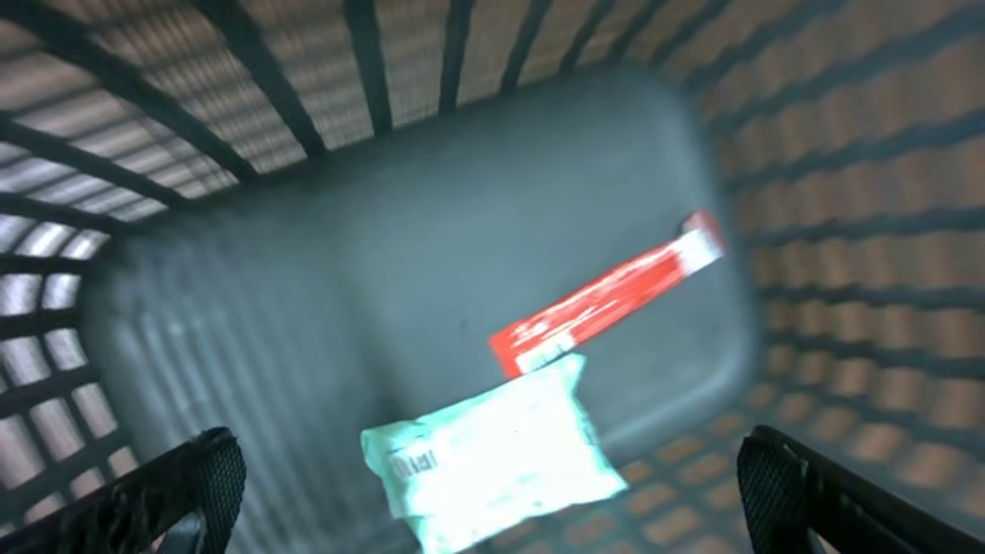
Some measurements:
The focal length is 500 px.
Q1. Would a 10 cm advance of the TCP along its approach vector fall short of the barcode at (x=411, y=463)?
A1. Yes.

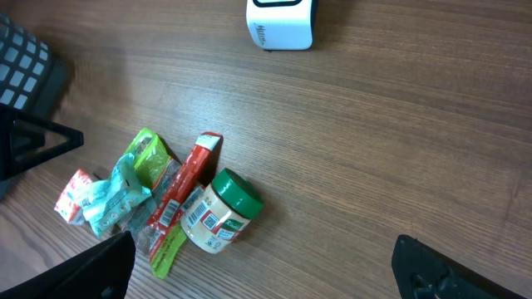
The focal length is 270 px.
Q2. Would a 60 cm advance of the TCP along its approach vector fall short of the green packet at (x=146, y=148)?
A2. No.

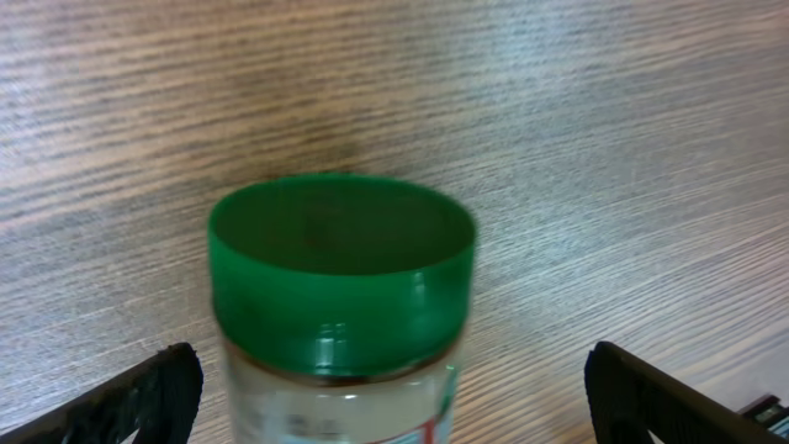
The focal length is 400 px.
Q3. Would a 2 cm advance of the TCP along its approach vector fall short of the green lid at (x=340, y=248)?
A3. No.

